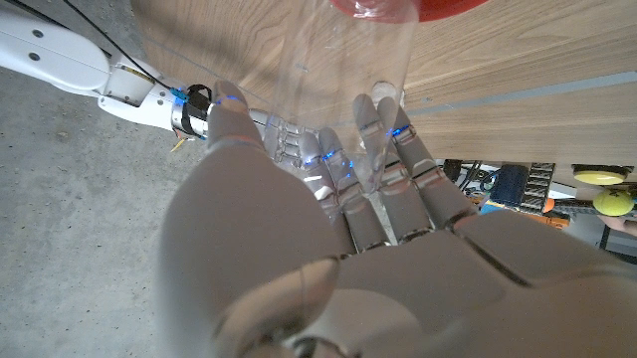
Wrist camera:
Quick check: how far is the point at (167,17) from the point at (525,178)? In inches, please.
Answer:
34.6
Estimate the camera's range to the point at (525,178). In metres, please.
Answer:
0.596
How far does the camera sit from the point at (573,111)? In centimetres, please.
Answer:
29.1
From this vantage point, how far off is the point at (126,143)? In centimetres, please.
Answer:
65.5
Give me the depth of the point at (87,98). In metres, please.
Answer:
0.596
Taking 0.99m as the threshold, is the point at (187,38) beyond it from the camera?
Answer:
no
